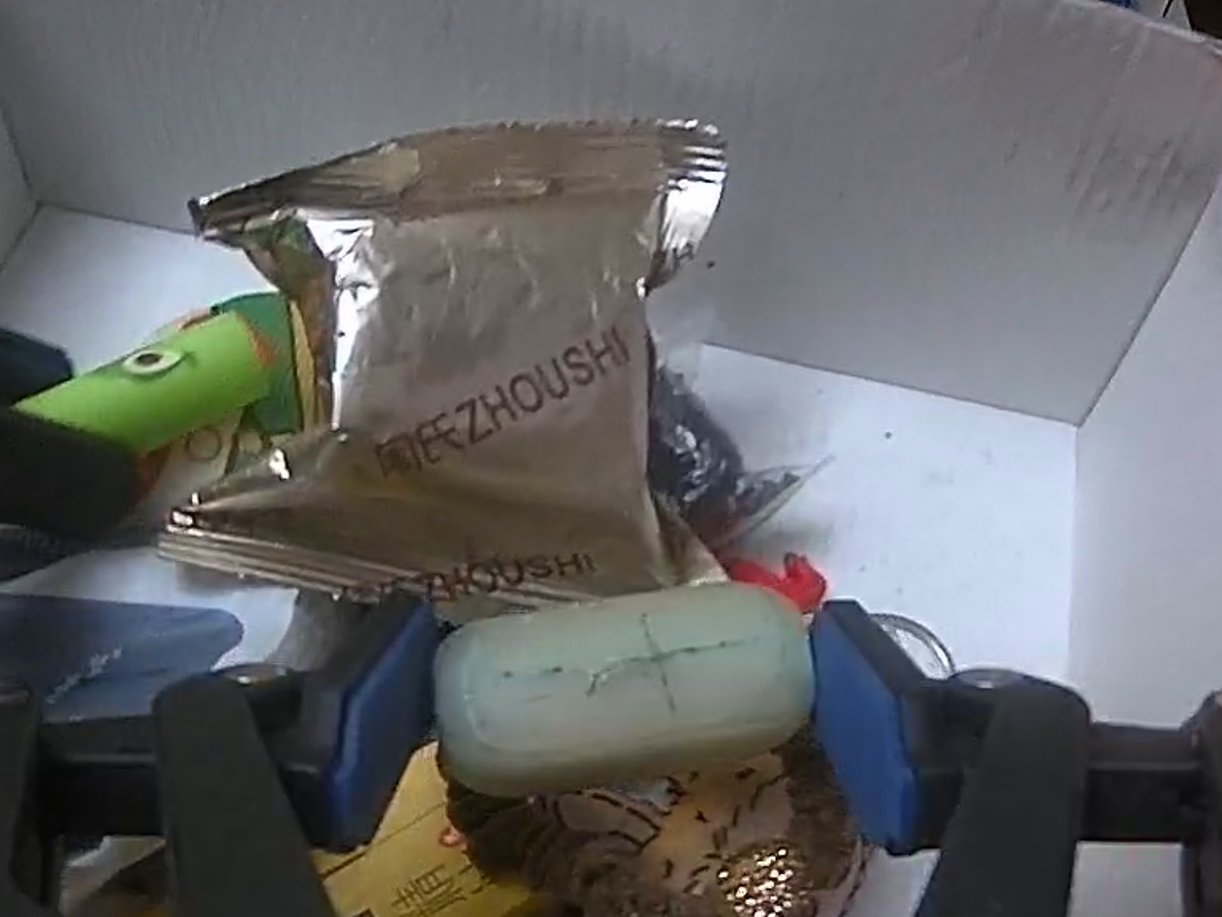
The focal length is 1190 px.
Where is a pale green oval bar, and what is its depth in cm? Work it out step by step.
Location: (703, 673)
Opposite edges: (609, 602), (637, 779)
Size in the image = sqrt((637 - 609)^2 + (779 - 602)^2) = 179 px
Actual size: about 2.1 cm
Depth = focal length * actual size / size in the image = 1190 * 2.1 / 179 = 14.0 cm
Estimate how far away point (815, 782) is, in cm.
17.3
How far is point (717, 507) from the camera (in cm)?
22.2
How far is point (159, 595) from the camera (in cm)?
17.2
